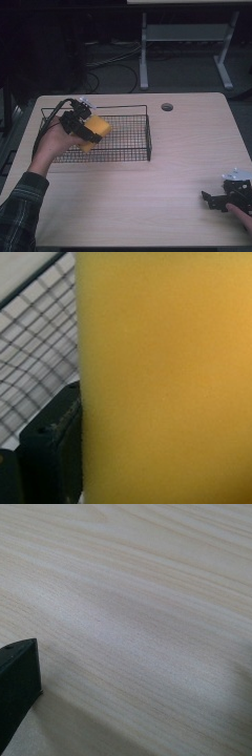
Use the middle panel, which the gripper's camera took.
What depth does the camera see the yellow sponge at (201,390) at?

That's 0.070 m.

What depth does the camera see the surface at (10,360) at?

That's 0.247 m.

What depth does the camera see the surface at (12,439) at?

That's 0.234 m.

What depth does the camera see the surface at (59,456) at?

That's 0.067 m.

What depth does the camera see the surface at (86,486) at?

That's 0.078 m.

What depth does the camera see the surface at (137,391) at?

That's 0.072 m.

